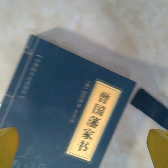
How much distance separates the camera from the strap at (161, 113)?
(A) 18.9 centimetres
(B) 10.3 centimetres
(A) 18.9 centimetres
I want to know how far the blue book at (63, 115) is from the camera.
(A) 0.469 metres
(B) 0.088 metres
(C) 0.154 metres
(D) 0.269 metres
(C) 0.154 metres
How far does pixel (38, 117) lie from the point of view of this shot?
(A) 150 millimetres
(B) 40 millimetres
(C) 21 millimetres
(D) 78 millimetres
(A) 150 millimetres
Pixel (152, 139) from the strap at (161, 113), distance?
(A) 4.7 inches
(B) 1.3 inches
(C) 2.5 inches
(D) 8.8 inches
(A) 4.7 inches
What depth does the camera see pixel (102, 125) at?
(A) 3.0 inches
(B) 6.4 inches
(B) 6.4 inches
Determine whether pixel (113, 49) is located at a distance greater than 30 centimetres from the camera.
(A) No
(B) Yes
(A) No
